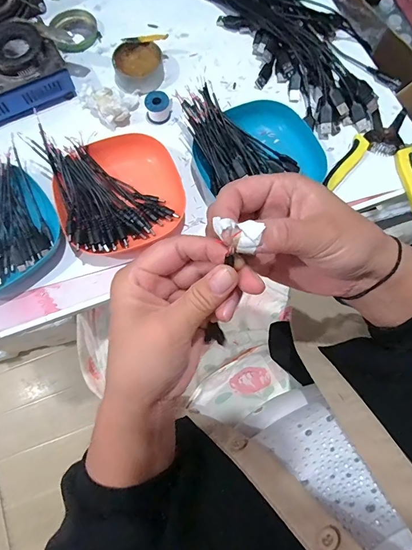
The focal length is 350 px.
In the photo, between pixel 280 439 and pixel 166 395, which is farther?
pixel 280 439

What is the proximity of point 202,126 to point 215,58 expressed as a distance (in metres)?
0.15

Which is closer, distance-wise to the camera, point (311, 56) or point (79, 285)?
point (79, 285)

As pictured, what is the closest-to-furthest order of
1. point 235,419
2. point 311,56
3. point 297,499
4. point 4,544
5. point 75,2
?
point 297,499 → point 235,419 → point 311,56 → point 75,2 → point 4,544

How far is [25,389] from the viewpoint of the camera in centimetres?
84.3

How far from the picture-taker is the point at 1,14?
0.47 metres

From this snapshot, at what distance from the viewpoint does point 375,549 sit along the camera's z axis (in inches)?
7.22

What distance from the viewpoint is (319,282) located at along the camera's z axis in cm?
25.6

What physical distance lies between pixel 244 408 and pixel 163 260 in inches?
8.66

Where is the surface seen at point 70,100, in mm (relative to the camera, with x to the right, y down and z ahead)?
(-177, -228, 457)

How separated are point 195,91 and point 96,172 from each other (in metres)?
0.15

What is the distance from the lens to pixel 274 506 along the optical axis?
217mm

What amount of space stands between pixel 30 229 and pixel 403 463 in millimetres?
400

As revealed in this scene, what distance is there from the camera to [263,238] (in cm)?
20.3

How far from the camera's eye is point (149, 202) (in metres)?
0.41

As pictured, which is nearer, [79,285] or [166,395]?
[166,395]

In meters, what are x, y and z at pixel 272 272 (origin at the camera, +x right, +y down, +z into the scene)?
(0.051, -0.002, 0.271)

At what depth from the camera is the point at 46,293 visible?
385mm

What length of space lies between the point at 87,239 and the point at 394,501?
0.33m

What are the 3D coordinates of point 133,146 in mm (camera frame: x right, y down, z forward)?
(-86, -153, 417)

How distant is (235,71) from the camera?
1.553ft

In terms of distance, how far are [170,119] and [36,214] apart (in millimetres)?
203

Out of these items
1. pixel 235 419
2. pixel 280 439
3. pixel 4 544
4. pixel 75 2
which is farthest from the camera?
pixel 4 544
